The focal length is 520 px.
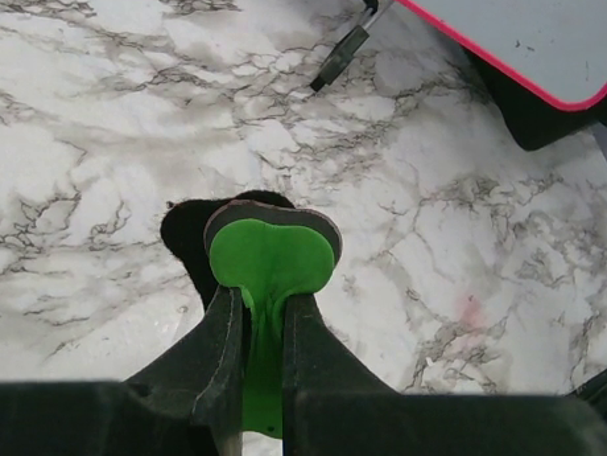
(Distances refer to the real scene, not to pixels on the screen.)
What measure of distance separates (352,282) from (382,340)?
4.5 centimetres

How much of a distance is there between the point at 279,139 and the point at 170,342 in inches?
6.78

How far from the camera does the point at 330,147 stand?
0.408 meters

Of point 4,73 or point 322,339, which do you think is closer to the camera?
point 322,339

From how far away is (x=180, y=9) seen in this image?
0.373m

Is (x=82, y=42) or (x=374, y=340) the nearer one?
(x=82, y=42)

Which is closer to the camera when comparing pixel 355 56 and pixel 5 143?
pixel 5 143

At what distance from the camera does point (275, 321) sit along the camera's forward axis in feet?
0.420

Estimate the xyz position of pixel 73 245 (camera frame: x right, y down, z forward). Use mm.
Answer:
(-120, 9, 266)

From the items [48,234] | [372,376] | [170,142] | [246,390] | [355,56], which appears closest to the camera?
[372,376]

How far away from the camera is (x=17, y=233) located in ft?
0.831

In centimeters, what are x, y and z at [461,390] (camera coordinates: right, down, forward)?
(11.8, 12.2, 38.9)

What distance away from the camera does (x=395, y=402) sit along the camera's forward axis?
1.33 inches

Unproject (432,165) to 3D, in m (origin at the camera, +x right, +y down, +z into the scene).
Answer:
(0.118, -0.057, 0.478)

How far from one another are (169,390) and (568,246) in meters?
0.579

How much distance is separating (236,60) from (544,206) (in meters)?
0.377

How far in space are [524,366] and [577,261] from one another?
7.22 inches

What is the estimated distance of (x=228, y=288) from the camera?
133 millimetres

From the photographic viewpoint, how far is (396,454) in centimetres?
3.2

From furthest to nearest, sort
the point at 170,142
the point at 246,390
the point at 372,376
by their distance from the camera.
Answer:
the point at 170,142 → the point at 246,390 → the point at 372,376

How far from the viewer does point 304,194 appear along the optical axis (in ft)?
1.224

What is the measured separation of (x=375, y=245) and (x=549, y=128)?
0.294 m

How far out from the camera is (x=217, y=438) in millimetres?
79
